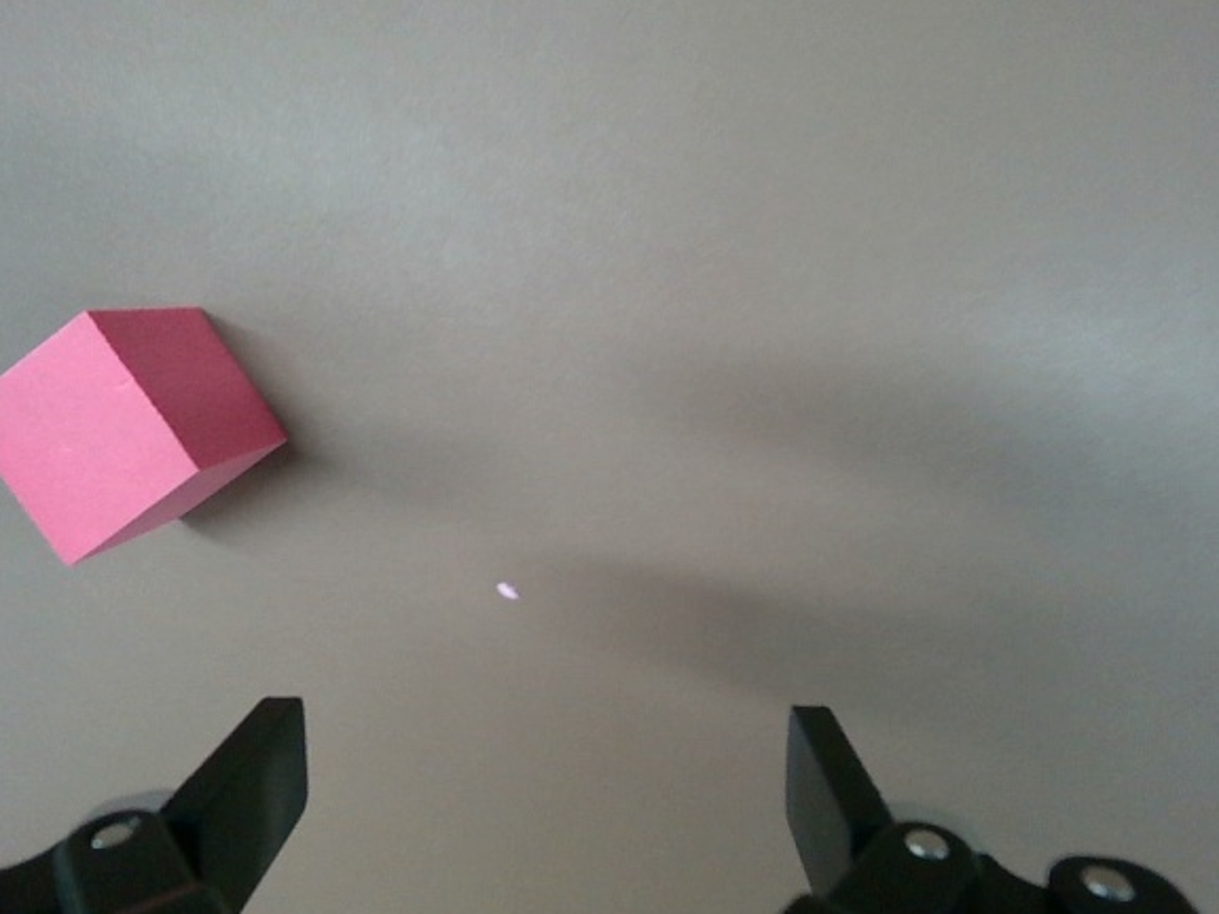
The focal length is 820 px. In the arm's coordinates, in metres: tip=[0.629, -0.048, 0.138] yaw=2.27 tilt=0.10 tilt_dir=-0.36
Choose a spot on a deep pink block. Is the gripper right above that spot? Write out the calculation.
Deep pink block: at (130, 417)
Going straight down, the gripper lands at: (606, 550)
Error right in the picture ≈ -0.142 m
Error up in the picture ≈ 0.058 m
Picture right, in the arm's axes = (cos(yaw), sin(yaw)) = (cos(2.27), sin(2.27)) = (-0.644, 0.765)
Picture up, in the arm's axes = (-sin(yaw), cos(yaw)) = (-0.765, -0.644)
Move = error right × picture right + error up × picture up = -0.142 × (-0.644, 0.765) + 0.058 × (-0.765, -0.644) = (0.047, -0.146) m
Goal = tip + move = (0.629, -0.048) + (0.047, -0.146) = (0.676, -0.194) m
Length of the move = √(0.047² + (-0.146)²) = 0.153 m
Lined up (within 0.02 m)? 0.153 ≥ 0.02, so no
